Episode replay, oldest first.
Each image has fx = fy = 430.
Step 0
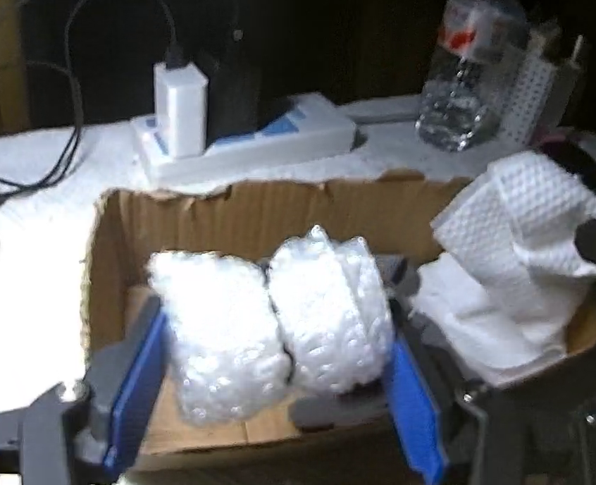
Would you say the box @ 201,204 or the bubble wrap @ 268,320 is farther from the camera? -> the box
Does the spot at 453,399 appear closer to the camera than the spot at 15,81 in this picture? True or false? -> true
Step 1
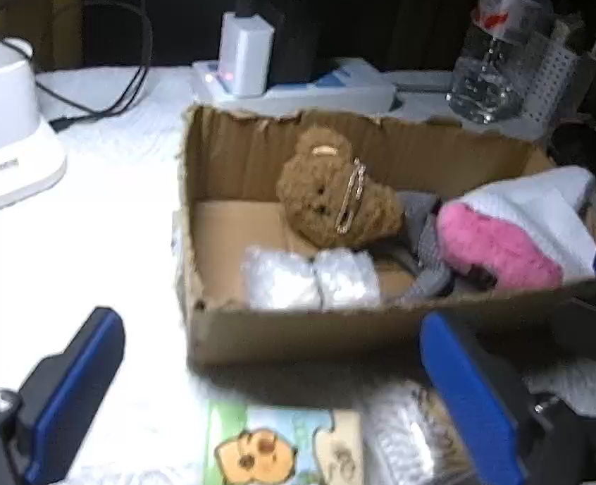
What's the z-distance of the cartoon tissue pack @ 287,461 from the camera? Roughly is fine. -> 15 centimetres
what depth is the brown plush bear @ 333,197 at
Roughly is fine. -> 24 centimetres
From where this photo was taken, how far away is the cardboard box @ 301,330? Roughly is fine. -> 17 centimetres
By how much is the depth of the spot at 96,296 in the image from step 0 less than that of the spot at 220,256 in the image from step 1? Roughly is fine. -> 7 centimetres
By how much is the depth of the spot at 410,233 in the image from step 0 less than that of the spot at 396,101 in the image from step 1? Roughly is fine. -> 17 centimetres
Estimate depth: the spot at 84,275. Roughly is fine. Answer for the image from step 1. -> 21 centimetres
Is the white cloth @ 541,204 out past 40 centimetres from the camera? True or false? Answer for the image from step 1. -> false
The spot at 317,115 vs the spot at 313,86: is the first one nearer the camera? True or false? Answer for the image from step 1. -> true
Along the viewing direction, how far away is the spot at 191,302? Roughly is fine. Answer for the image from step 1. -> 15 centimetres
